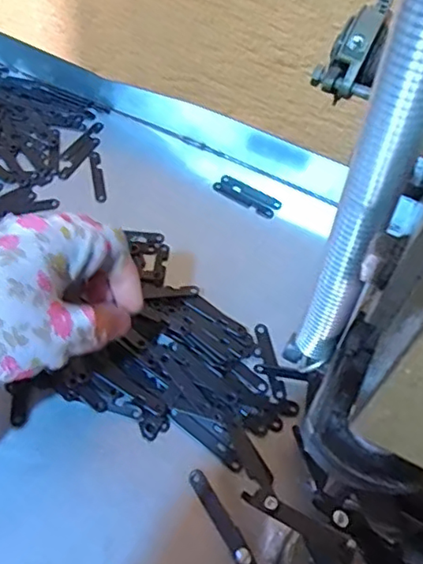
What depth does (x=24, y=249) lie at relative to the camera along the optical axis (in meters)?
0.26

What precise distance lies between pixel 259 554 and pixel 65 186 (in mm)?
282

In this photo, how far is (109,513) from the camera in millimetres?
316

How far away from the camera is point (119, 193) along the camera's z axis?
17.36 inches

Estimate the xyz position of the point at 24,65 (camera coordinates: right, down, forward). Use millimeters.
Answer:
(-172, -198, 513)

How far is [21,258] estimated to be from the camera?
0.26 metres

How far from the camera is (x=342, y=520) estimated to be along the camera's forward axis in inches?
12.24

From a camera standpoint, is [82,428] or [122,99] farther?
[122,99]

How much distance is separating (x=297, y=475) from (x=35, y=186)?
0.27m

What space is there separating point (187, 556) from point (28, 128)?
1.109 feet

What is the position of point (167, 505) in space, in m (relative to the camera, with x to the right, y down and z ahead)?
(-0.024, 0.118, 0.320)

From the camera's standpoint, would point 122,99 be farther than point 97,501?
Yes

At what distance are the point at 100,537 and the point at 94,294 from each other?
0.13 m

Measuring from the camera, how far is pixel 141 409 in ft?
1.13

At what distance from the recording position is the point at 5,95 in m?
0.49

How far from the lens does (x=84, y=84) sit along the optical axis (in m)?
0.50

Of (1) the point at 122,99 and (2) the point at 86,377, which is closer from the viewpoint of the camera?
(2) the point at 86,377

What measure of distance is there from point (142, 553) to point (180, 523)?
2.4 centimetres

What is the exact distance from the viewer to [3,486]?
0.32 meters

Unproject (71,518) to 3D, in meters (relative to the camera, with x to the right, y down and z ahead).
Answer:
(-0.074, 0.123, 0.312)

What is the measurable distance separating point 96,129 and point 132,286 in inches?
8.27
